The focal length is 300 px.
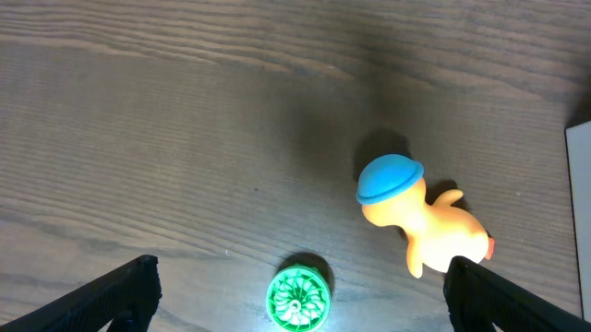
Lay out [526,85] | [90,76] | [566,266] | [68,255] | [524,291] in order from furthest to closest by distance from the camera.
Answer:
[90,76]
[68,255]
[526,85]
[566,266]
[524,291]

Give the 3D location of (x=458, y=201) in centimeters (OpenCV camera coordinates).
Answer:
(13.5, 2.9, 25.1)

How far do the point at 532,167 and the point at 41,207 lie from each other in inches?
18.20

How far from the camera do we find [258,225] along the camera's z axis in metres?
0.271

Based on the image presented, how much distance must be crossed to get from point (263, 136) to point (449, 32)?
196mm

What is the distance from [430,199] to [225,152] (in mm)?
188

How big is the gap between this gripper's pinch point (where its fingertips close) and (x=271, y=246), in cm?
17.7

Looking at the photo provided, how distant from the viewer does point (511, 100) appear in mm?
258

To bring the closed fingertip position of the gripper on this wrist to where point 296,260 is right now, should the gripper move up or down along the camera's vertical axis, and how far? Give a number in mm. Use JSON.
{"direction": "down", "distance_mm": 48}

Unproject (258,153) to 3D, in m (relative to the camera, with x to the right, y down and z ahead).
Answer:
(-0.037, -0.012, 0.281)

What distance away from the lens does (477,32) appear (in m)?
0.270

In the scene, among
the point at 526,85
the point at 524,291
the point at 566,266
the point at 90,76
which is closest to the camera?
the point at 524,291

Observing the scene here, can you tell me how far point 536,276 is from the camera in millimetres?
236

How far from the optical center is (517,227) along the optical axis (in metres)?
0.243

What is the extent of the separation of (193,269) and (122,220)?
0.087 metres

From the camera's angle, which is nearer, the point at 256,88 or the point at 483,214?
the point at 483,214

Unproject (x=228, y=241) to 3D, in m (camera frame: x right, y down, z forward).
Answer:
(-0.063, 0.068, 0.272)

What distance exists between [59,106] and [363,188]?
0.327m

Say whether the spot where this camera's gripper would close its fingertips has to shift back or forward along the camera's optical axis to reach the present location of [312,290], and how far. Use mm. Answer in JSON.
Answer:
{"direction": "forward", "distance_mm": 136}

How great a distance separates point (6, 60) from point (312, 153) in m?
0.362

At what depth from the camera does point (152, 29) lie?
0.315m

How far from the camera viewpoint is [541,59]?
25.9 cm

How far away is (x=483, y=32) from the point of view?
0.269 m

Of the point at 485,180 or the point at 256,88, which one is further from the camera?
the point at 256,88

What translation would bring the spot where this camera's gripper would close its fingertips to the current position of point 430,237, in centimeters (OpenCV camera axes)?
(9.6, 1.7, 11.8)

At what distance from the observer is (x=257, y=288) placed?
26.3 centimetres

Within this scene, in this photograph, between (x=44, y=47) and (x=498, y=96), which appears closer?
(x=498, y=96)
